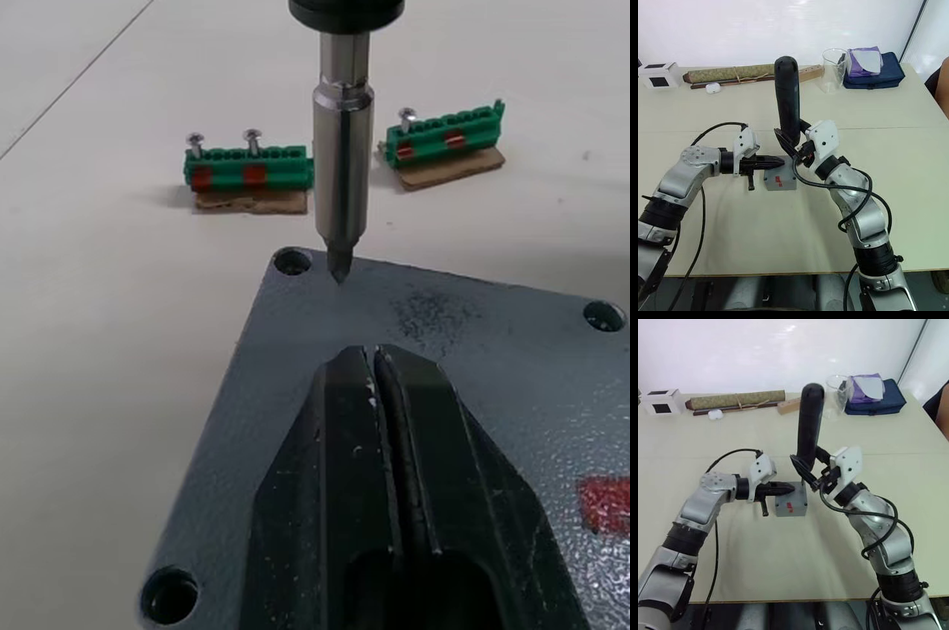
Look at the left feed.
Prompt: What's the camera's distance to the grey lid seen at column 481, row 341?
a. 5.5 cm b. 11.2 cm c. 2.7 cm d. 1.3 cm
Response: b

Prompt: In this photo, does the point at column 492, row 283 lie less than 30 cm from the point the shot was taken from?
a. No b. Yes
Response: b

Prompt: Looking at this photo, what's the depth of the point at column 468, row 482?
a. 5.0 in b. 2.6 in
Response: b

